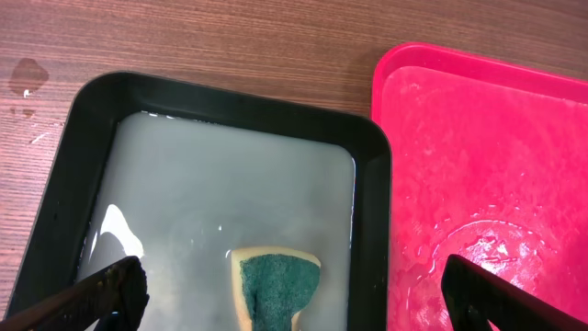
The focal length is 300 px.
[INFO] the sponge located at [294, 281] distance from lens (inches): 6.7
[INFO] the red tray located at [486, 157] distance from lens (inches): 9.9
[INFO] depth of the black-rimmed grey tray located at [373, 211] (inches): 7.7
[INFO] farther object (point [36, 254] | point [19, 142]): point [19, 142]
[INFO] point [483, 37] behind point [278, 222] (depth) (inches): 3.3
